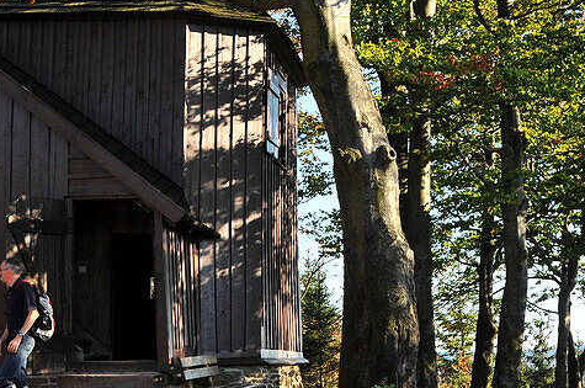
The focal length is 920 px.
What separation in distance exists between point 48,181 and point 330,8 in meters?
6.41

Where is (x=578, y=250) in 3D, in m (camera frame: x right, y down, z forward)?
(6.17, 1.22, 19.31)

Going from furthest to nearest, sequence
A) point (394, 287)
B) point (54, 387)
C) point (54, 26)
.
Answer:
point (54, 26)
point (54, 387)
point (394, 287)

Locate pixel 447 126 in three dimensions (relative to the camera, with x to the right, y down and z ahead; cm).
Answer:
(332, -145, 1933)

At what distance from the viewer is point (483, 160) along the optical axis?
850 inches

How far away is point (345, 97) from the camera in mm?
10508

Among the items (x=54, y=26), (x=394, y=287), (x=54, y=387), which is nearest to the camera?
(x=394, y=287)

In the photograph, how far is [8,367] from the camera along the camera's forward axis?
1232 centimetres

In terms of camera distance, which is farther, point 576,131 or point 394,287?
point 576,131

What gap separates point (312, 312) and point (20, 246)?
1099 centimetres

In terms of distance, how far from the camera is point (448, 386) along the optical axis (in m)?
28.9

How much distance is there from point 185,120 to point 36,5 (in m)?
3.71

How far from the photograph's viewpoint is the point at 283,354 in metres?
17.8

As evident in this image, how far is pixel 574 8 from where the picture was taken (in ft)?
60.5

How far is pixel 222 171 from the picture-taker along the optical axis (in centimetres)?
1691

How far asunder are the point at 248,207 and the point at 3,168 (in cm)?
436

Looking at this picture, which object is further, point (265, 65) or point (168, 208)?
point (265, 65)

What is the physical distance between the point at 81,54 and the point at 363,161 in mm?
8544

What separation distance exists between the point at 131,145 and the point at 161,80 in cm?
129

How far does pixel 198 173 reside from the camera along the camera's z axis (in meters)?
16.6

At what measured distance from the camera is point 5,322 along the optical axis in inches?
592

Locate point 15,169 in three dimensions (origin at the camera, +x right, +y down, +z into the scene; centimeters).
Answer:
(-445, -40, 1526)

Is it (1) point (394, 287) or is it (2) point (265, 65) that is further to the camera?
(2) point (265, 65)
